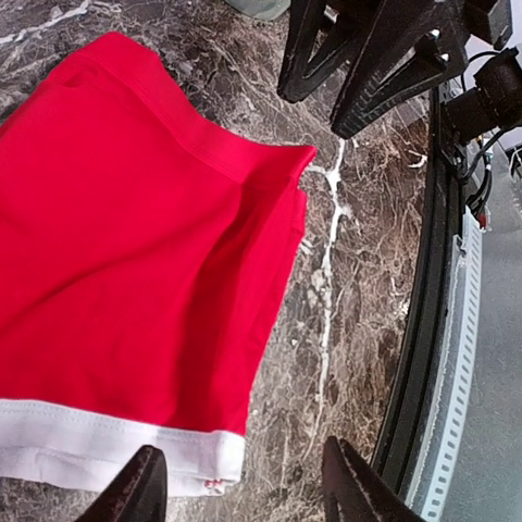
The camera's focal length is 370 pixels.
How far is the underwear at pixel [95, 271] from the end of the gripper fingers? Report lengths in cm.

10.1 cm in a straight line.

